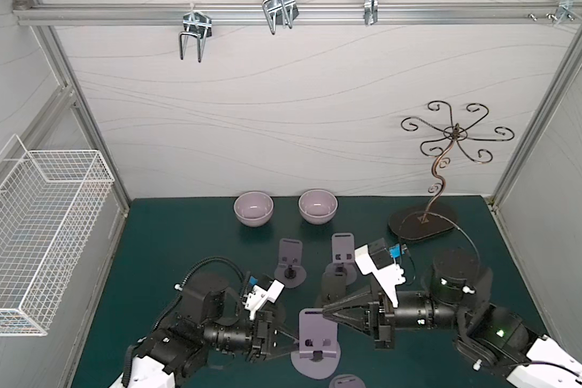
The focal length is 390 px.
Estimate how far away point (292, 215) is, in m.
1.16
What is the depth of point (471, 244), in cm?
45.3
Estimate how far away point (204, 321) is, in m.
0.60
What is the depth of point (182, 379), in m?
0.57
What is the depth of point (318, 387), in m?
0.86
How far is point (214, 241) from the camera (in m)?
1.27
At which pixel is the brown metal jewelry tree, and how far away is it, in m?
(410, 223), 1.169 m
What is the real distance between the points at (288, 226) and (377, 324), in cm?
70.0
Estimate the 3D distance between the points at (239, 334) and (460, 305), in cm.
34.0
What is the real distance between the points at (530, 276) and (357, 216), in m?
0.52
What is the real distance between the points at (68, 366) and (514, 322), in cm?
97.0
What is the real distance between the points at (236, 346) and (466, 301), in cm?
36.2
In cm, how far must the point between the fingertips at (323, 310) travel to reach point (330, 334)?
4.2
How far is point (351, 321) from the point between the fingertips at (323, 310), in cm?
4.5
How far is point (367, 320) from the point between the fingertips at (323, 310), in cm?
6.6
